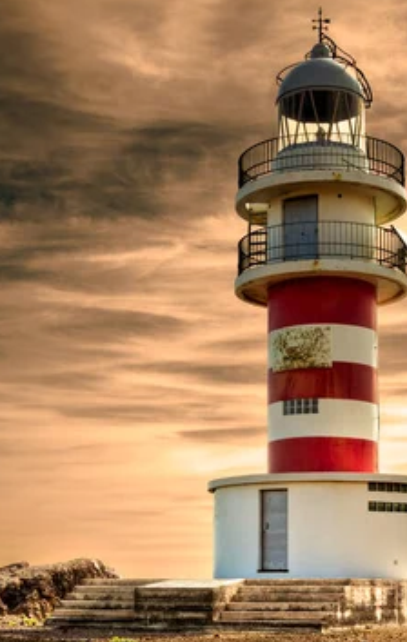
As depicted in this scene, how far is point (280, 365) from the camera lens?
29.4 meters

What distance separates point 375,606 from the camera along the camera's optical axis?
81.9 ft

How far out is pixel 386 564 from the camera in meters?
27.9

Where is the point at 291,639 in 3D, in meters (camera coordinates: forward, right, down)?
(20.06, 1.54, 5.57)

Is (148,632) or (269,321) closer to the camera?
(148,632)

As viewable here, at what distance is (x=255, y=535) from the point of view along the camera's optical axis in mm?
28212

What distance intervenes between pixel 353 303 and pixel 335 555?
20.8 feet

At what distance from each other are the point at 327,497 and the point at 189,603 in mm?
5315

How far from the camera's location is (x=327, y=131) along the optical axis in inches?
1214

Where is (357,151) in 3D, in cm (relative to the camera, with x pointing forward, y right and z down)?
(3035, 395, -435)

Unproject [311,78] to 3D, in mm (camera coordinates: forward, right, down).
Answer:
(30969, 2823, -6310)

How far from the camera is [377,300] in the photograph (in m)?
30.6

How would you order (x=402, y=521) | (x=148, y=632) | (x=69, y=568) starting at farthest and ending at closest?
(x=69, y=568) > (x=402, y=521) > (x=148, y=632)

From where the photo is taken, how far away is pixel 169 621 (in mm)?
23500

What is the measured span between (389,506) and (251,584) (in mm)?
4734

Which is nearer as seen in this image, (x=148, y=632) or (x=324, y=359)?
(x=148, y=632)

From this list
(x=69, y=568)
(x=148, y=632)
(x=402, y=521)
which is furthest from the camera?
(x=69, y=568)

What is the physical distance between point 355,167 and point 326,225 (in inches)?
64.0

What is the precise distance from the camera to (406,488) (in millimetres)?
28579

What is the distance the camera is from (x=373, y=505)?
91.2 ft

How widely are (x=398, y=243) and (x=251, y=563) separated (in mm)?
9140

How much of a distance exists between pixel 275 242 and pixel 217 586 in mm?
9959

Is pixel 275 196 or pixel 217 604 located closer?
pixel 217 604
